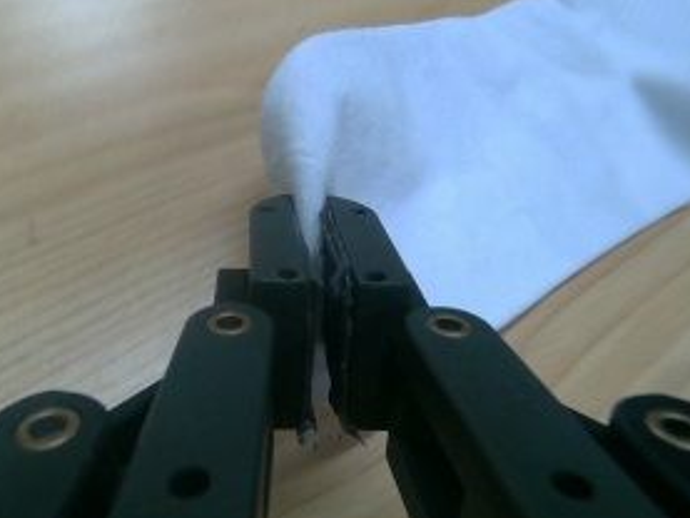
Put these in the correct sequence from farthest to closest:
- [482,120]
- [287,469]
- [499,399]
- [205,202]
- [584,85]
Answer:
[584,85] > [482,120] > [205,202] > [287,469] > [499,399]

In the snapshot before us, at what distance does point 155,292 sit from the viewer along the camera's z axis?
0.121m

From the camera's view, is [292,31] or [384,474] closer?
[384,474]

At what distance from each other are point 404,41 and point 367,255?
0.088 metres

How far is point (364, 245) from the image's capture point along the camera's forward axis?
9.2cm

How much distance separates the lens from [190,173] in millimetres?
139

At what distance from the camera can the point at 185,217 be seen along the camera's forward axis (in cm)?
13.2

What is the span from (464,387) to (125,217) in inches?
3.78

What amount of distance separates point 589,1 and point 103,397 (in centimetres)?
20.4

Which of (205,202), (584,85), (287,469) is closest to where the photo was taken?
(287,469)

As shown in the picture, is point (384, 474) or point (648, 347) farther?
point (648, 347)

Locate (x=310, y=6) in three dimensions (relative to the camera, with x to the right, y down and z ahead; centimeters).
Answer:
(-1.2, -8.6, 18.3)

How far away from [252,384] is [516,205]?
10.5 cm

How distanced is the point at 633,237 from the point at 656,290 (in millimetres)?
16

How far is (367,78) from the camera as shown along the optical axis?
132 millimetres

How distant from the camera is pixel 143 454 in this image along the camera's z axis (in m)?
0.052

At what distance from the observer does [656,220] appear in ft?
0.560

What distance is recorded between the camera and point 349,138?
0.414ft

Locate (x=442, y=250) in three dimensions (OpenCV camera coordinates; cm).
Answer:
(2.2, -0.2, 13.3)

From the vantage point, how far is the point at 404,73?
0.148 m

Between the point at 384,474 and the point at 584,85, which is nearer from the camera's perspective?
the point at 384,474

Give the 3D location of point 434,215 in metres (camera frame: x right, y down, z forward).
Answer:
(0.021, -0.011, 0.137)

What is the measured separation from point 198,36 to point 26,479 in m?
0.148
